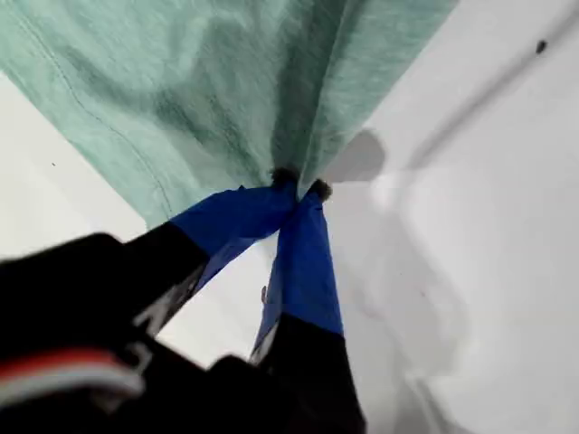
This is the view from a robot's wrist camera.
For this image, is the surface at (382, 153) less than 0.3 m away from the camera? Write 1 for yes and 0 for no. 1
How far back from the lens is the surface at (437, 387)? about 0.213 m
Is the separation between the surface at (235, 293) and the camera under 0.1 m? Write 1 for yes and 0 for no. 0
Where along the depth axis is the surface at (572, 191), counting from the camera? about 0.137 m
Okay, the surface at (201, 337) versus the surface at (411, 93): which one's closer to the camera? the surface at (411, 93)
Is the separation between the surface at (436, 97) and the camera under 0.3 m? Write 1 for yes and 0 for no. 1
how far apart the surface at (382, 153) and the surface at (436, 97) about 0.026 m
